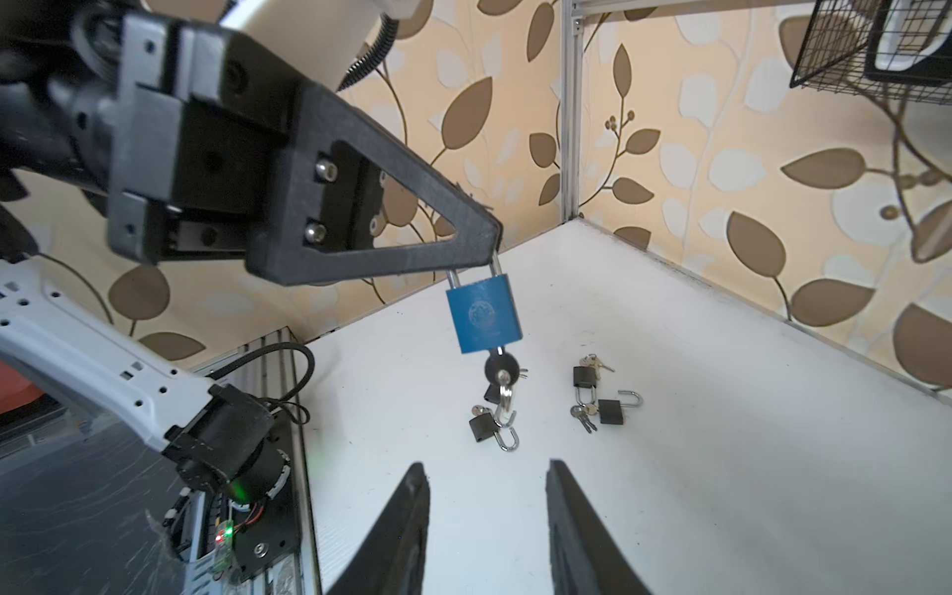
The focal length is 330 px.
For a straight-on approach to the blue padlock @ [483, 314], what lateral and vertical repositioning does the gripper need first? Round it.
Left 0 centimetres / up 2 centimetres
The blue padlock @ [483, 314] — how far ahead of the fingertips along the approach axis? Round it.
Roughly 5 centimetres
